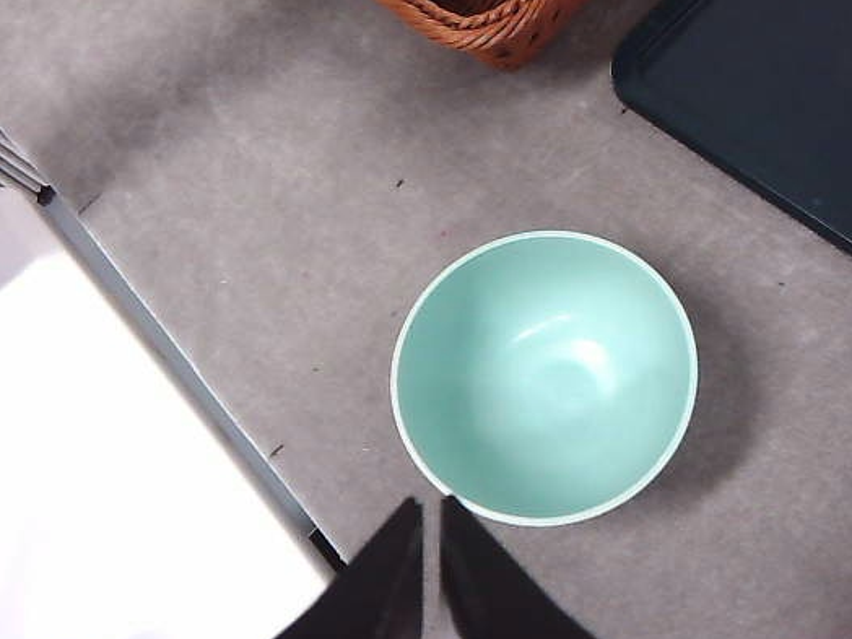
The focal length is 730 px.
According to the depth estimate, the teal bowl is 338mm from the camera.
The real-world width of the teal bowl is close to 117mm.
